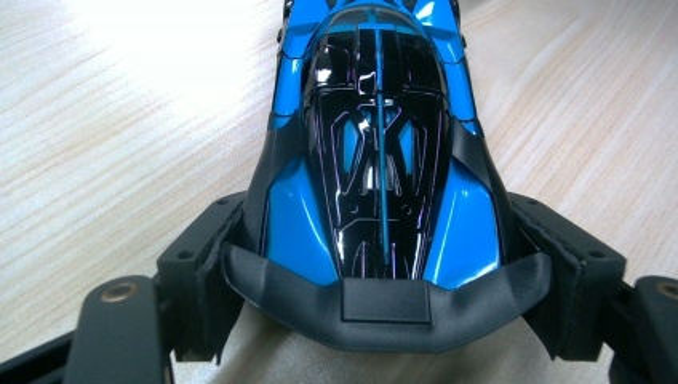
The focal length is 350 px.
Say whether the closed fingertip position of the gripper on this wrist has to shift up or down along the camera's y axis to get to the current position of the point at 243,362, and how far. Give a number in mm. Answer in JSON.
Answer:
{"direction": "down", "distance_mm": 38}

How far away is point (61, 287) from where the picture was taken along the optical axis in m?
0.102

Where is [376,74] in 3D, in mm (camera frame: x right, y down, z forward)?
(9, -28, 82)

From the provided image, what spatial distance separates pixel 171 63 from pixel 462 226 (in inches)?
5.51

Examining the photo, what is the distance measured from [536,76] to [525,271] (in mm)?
116

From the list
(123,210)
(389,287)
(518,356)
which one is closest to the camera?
(389,287)

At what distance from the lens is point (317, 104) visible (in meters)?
0.081

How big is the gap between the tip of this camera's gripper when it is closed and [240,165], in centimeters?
4.9

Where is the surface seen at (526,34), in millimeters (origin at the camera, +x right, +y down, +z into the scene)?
(88, -74, 161)

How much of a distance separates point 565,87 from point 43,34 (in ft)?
0.763

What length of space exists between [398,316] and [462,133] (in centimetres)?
4.6

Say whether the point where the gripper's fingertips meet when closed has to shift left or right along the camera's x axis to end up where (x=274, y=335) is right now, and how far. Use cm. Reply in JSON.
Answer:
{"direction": "left", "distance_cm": 2.8}

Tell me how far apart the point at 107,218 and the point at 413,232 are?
100mm

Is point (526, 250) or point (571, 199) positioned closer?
point (526, 250)

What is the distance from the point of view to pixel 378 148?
76mm

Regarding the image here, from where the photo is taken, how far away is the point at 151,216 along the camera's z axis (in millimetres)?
113

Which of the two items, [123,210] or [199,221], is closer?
[199,221]

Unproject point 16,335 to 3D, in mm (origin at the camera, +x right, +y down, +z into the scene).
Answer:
(-89, 39, 95)

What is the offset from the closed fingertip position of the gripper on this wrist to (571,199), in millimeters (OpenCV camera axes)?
(69, -5, 4)

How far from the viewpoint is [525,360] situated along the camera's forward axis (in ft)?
0.304

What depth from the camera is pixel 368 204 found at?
7.2 centimetres

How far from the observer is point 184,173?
12.2cm

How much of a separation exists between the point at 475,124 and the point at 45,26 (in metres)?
0.197

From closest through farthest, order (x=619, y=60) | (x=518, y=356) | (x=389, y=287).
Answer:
(x=389, y=287) < (x=518, y=356) < (x=619, y=60)

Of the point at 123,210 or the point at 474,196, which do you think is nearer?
the point at 474,196

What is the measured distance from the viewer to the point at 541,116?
0.136 metres

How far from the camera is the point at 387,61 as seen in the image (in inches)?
3.29
